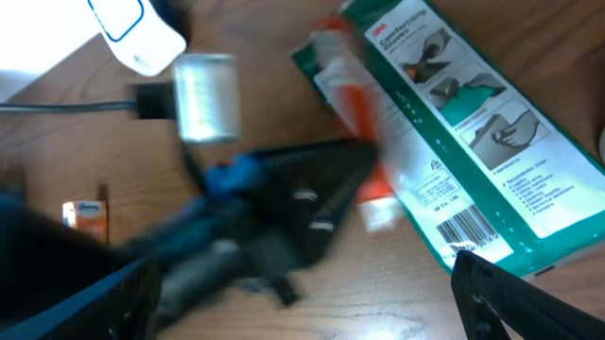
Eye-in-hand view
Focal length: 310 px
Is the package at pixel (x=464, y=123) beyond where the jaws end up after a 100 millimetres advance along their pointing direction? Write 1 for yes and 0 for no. 1
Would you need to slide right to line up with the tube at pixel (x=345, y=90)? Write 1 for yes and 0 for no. 1
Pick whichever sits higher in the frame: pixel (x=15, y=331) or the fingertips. The fingertips are higher in the frame.
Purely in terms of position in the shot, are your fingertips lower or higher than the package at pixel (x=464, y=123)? In the shot, the fingertips appear lower than the package at pixel (x=464, y=123).
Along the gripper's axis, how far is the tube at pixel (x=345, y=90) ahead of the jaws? Estimated 25.3 centimetres.
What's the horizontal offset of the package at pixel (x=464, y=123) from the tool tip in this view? Probably 14.2 centimetres to the right.
